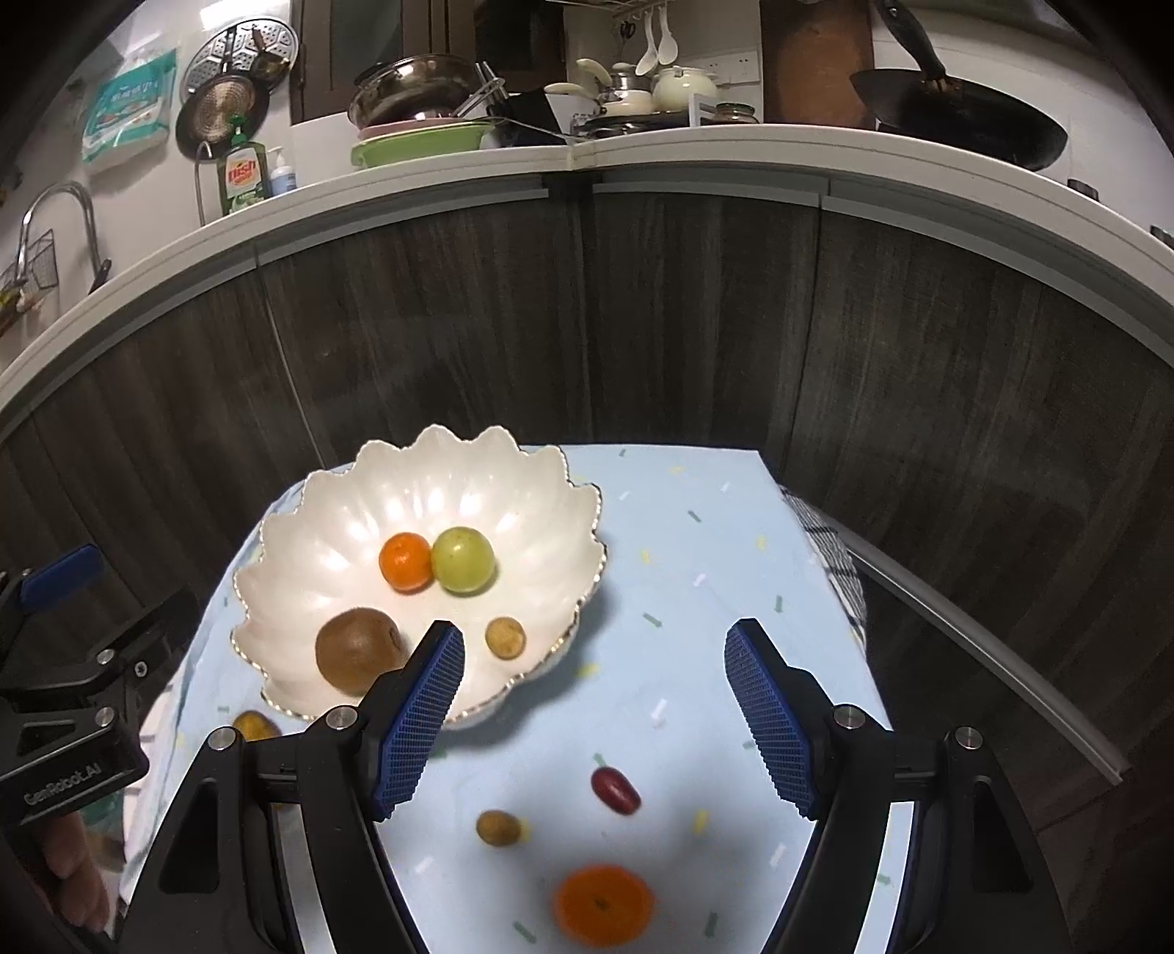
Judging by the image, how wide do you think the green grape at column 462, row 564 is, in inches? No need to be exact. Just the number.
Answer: 2
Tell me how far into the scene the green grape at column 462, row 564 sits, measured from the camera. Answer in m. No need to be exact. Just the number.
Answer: 0.31
